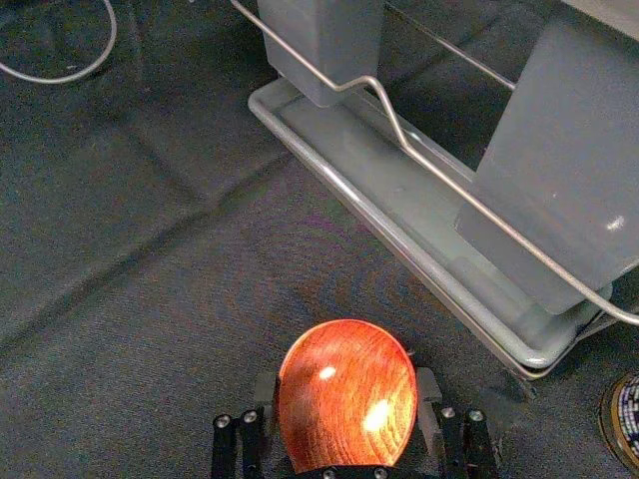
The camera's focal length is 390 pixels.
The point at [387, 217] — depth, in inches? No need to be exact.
9
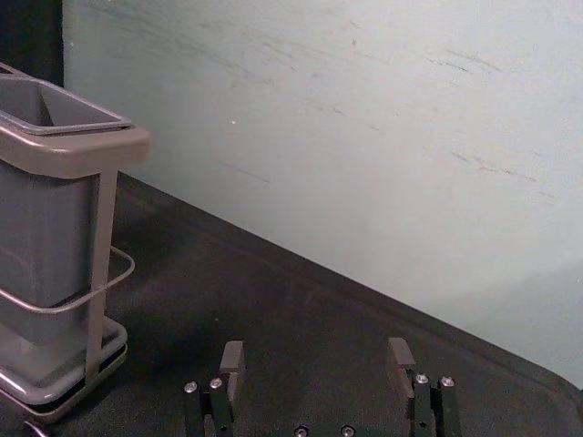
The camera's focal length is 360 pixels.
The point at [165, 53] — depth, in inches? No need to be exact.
28
